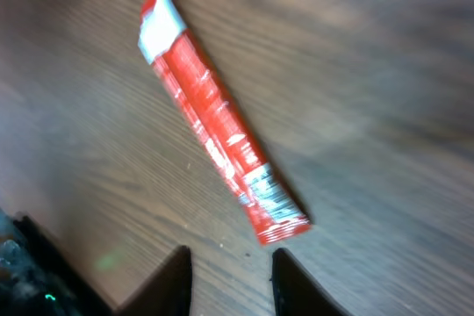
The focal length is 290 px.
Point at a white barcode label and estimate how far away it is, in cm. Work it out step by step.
Location: (274, 198)
Opposite edges: (255, 169), (288, 219)
Span in the image = √((288 - 255)² + (219 - 169)²) = 60 px
Actual span ≈ 3.2 cm
Distance from the camera = focal length × actual span / span in the image = 290 × 3.2 / 60 = 15.5 cm
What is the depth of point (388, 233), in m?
0.130
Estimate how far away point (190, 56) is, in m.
0.156
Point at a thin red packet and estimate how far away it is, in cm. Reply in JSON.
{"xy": [178, 60], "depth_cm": 16.0}
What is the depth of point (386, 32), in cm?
10.9
